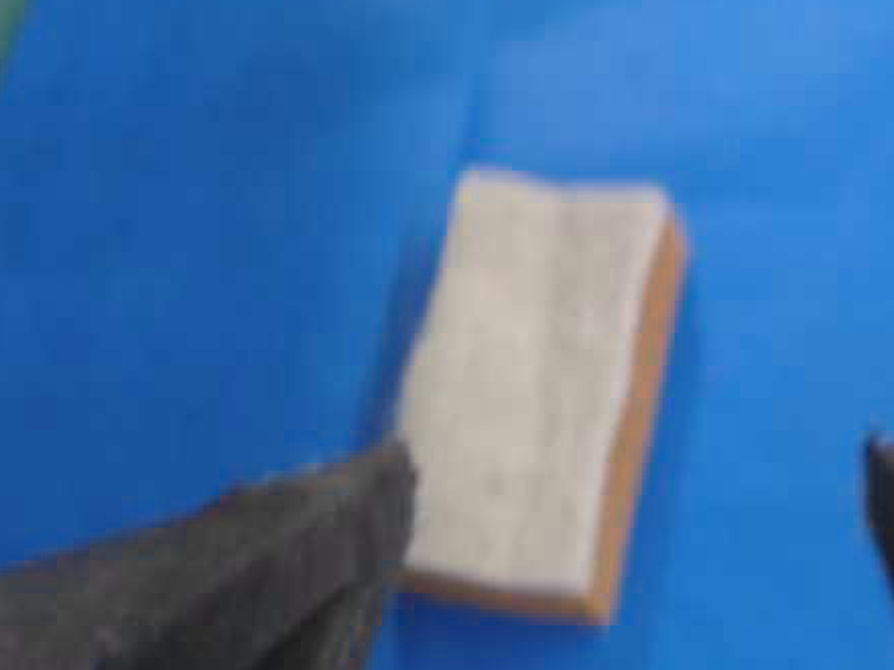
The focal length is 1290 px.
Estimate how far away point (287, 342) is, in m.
0.35
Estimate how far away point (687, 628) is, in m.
0.30
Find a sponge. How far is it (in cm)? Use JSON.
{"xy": [537, 411], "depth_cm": 28.7}
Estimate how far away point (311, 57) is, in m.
0.39
